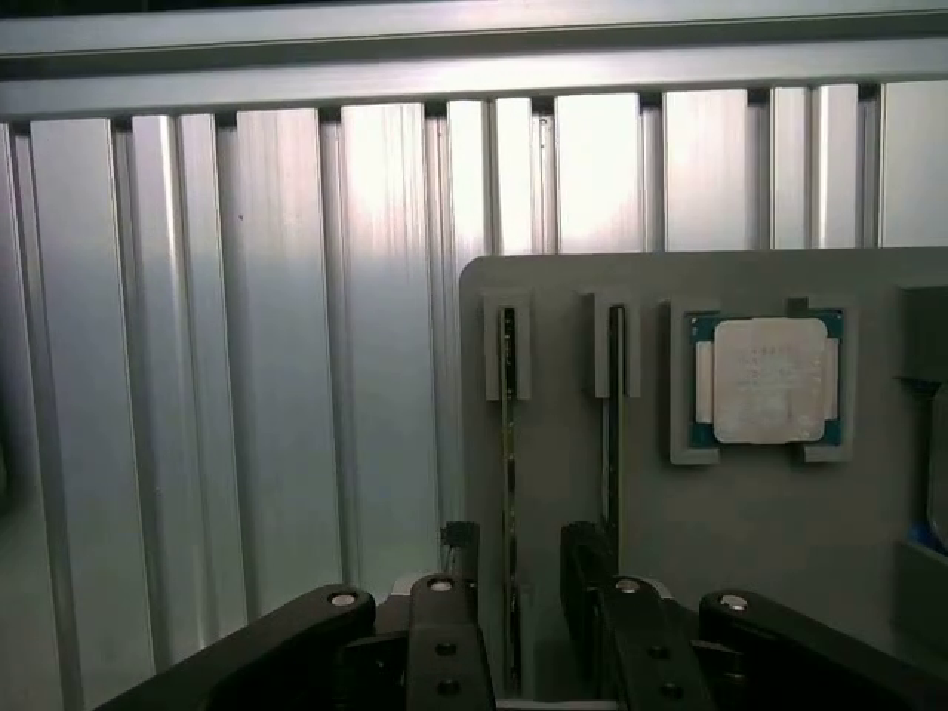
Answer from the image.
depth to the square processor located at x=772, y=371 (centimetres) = 20
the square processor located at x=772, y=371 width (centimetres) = 4
